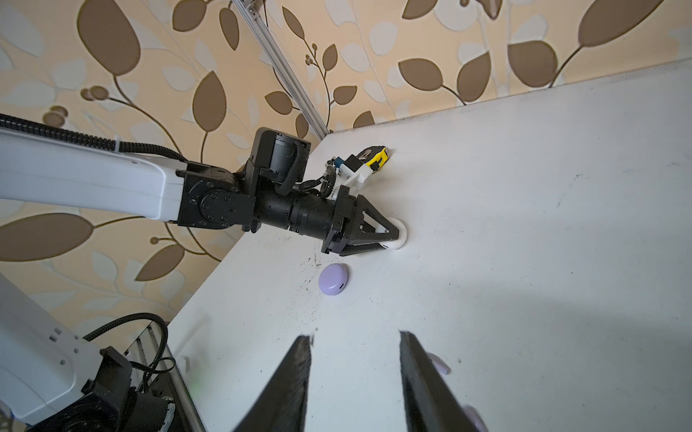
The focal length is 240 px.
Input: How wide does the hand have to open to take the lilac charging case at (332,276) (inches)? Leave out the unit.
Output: 2
